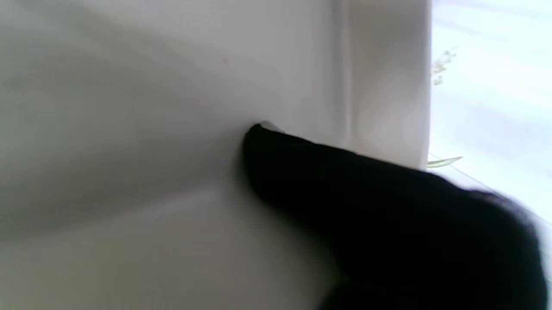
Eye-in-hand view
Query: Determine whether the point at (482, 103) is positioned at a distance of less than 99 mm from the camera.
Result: no
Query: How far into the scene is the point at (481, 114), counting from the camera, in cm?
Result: About 24.4 cm.
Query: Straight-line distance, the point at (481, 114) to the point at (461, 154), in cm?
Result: Around 4.5 cm.
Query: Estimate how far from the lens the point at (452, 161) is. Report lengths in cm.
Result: About 25.8 cm from the camera.
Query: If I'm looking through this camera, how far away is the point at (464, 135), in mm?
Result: I'd estimate 252 mm.
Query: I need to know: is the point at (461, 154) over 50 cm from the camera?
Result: no
